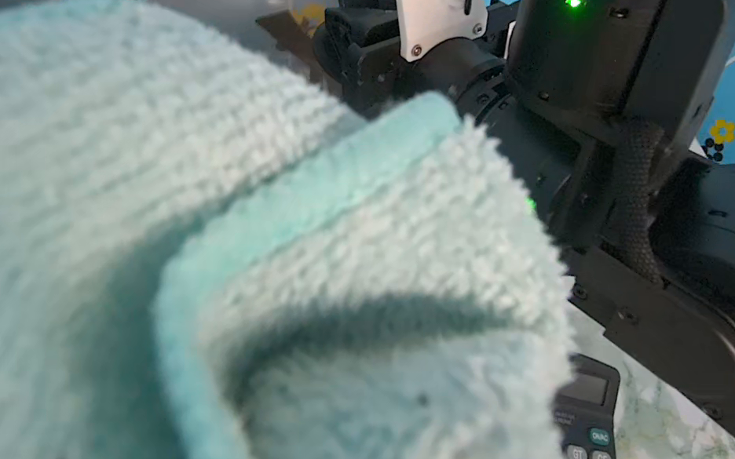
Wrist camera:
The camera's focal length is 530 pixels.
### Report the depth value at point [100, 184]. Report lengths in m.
0.051 m.

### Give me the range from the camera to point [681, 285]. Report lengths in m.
0.190 m.

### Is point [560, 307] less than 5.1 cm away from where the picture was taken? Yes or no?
No.

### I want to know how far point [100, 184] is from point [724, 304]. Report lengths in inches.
7.7 in.

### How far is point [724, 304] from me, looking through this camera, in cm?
18.6 cm.

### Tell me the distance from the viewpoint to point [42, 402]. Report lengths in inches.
2.0 in.

